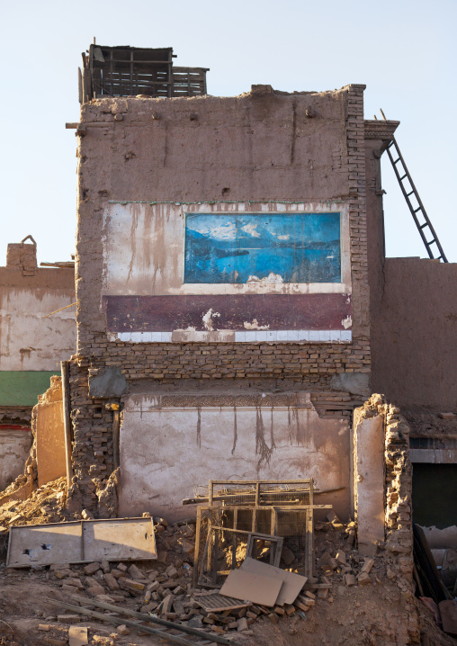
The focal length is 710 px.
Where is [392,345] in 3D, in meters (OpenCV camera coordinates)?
(2.84, 0.38, 12.27)

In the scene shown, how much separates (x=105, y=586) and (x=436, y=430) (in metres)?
5.91

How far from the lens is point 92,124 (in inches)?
419

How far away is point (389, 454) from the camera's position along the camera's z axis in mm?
9062

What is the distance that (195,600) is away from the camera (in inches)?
320

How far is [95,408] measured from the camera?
1045cm

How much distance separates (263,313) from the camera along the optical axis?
408 inches

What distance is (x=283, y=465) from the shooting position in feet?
32.6

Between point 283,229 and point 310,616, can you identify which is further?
point 283,229

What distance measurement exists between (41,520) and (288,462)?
3490mm

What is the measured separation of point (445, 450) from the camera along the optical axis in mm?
11469

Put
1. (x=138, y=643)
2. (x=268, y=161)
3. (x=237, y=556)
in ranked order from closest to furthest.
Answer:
(x=138, y=643)
(x=237, y=556)
(x=268, y=161)

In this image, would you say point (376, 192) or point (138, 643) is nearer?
point (138, 643)

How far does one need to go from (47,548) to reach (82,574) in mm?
636

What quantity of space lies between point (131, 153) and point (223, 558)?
5922mm

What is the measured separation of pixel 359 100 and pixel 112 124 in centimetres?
372

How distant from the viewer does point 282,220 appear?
1053cm

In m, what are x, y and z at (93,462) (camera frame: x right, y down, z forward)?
(-1.95, 2.02, 10.23)

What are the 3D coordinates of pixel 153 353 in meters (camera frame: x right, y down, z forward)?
(-1.09, 0.44, 10.32)

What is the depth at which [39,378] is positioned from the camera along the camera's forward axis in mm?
16109

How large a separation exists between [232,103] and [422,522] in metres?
7.19

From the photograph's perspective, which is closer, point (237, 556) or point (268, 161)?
point (237, 556)

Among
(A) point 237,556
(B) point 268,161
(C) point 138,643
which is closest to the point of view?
(C) point 138,643
